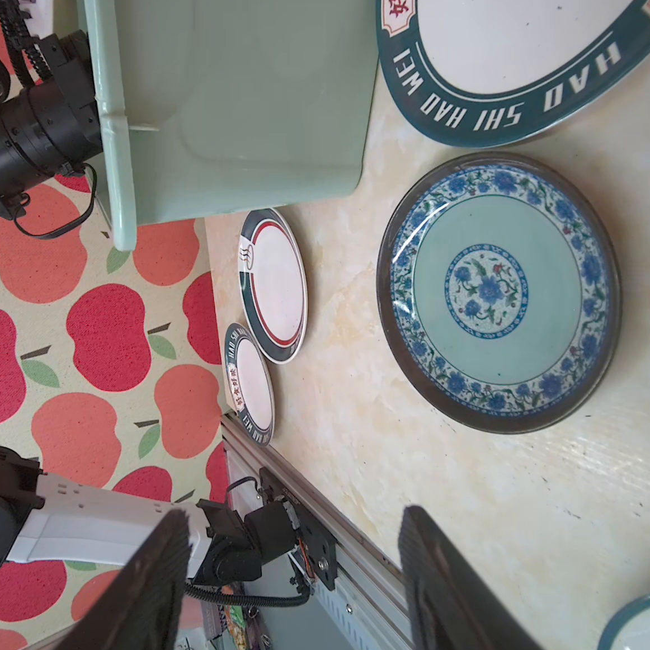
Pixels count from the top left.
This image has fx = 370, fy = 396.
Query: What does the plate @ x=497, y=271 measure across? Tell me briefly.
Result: The plate @ x=497, y=271 is roughly 14.6 cm across.
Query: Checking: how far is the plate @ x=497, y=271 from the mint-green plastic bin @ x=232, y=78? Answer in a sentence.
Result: Between the plate @ x=497, y=271 and the mint-green plastic bin @ x=232, y=78, the distance is 18.7 cm.
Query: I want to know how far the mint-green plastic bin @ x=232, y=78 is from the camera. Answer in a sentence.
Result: The distance from the camera to the mint-green plastic bin @ x=232, y=78 is 21.9 cm.
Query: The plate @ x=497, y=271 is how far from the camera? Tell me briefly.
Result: The camera is separated from the plate @ x=497, y=271 by 21.7 cm.
